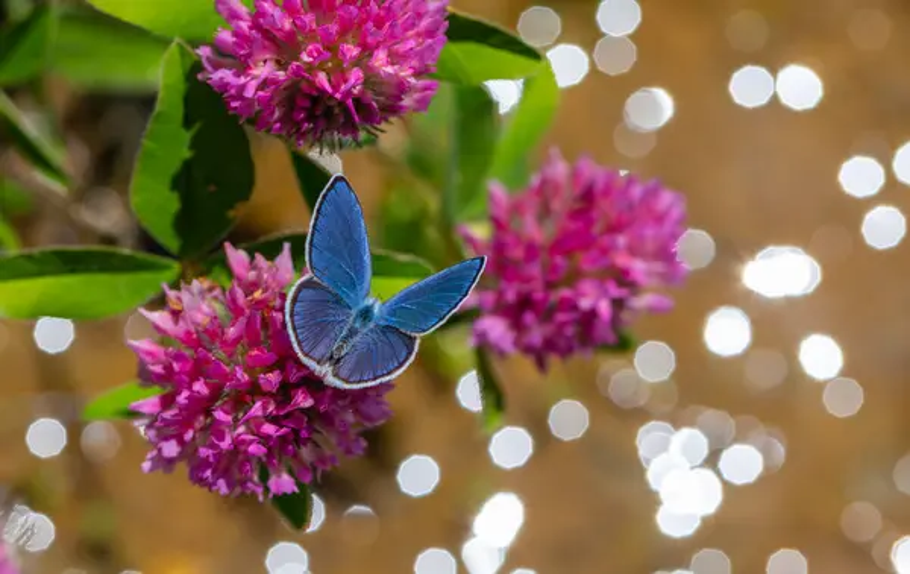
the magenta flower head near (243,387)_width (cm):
2.3
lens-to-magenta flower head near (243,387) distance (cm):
13.7
